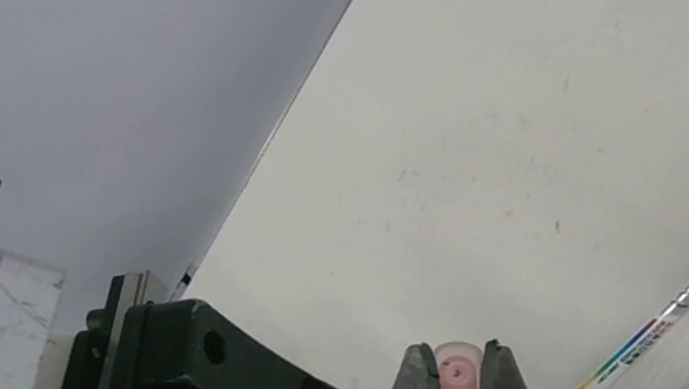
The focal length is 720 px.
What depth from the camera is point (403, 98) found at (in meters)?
0.513

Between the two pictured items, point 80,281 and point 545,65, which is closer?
point 545,65

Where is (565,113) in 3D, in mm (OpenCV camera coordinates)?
(128, -47, 410)

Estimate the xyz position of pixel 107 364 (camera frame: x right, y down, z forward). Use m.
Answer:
(-0.051, 0.038, 0.166)

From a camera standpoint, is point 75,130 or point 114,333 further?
point 75,130

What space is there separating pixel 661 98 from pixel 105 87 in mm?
439

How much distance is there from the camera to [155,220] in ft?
2.260

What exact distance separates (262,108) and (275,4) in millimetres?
94

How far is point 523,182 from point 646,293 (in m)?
0.106

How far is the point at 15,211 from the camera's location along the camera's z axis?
2.047 ft

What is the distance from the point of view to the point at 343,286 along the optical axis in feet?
1.595

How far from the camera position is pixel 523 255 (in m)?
0.394

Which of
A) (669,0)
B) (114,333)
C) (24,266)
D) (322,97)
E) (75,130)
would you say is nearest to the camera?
(24,266)

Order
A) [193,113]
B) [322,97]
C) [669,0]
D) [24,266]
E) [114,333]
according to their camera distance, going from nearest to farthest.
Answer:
[24,266] < [114,333] < [669,0] < [322,97] < [193,113]

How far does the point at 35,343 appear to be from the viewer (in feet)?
0.376

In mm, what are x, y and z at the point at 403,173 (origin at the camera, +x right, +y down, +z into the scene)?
(41, -13, 485)

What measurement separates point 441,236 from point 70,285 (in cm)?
37.7

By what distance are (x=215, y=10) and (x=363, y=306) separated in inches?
12.33

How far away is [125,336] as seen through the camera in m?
0.164

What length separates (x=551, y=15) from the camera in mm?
444

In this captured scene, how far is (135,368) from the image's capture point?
0.515 ft

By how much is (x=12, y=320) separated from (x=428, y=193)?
14.35 inches

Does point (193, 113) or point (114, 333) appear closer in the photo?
point (114, 333)
